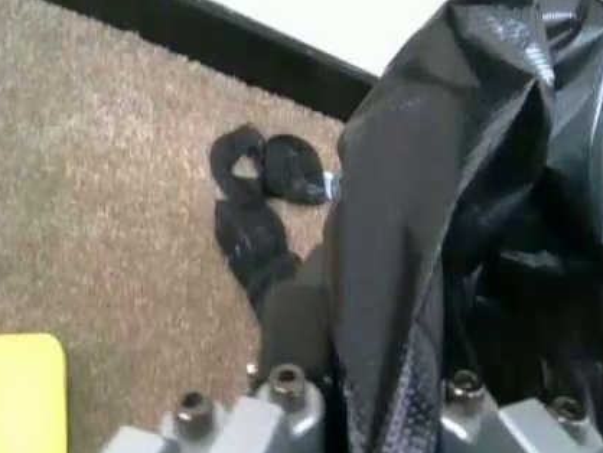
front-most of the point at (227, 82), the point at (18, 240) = the point at (18, 240)
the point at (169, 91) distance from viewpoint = 429 millimeters
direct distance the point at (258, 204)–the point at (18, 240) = 186 millimeters
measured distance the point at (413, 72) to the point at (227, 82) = 359 millimeters
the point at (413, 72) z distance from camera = 122 millimeters
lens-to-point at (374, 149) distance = 112 millimeters
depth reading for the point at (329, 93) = 481 millimeters
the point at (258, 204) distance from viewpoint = 423 millimeters
